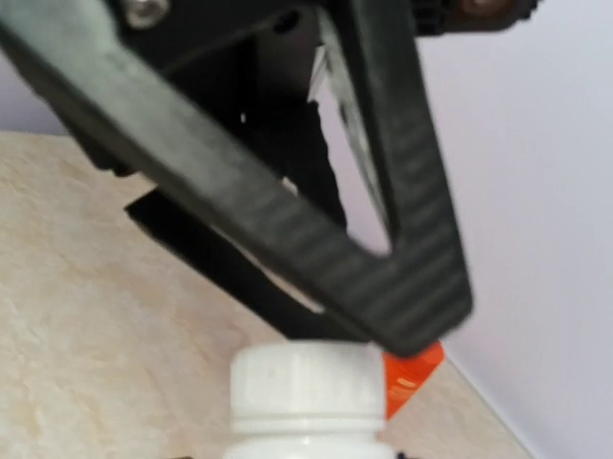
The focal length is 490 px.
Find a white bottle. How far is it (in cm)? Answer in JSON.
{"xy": [307, 397], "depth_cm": 7.7}
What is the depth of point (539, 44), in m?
0.595
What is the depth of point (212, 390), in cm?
43.5
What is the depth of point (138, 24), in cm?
6.6
